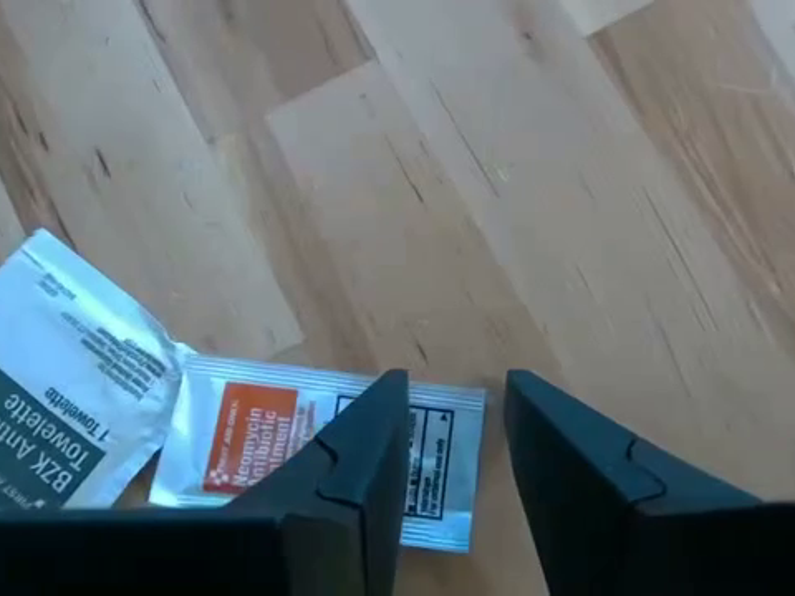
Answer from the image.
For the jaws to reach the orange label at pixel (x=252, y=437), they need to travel 41 mm to the left, 4 mm down and 10 mm back.
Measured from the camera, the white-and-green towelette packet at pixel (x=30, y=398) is 102 mm away.
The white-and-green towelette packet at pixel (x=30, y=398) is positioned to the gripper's left.
